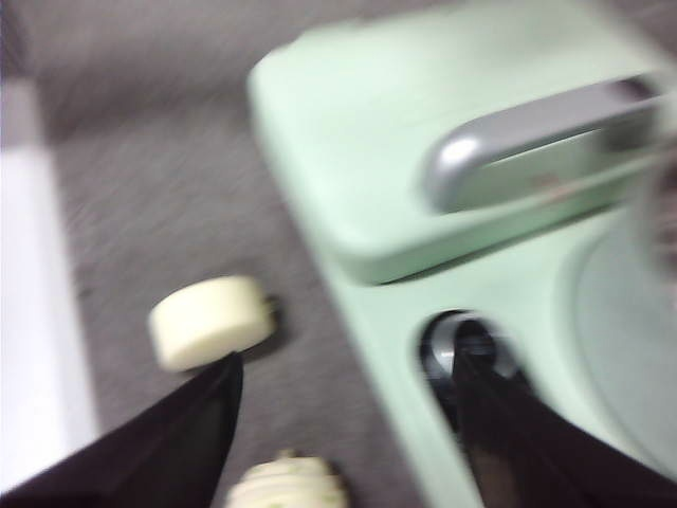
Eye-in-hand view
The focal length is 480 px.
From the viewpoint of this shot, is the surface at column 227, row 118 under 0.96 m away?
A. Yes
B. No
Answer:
A. Yes
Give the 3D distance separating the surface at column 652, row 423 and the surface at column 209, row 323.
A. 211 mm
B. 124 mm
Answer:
A. 211 mm
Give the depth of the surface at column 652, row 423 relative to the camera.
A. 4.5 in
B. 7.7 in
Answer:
B. 7.7 in
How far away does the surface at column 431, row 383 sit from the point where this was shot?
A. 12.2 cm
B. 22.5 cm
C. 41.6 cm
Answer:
B. 22.5 cm
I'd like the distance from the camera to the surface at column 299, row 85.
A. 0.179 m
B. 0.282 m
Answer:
B. 0.282 m
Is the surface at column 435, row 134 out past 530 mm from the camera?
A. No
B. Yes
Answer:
A. No
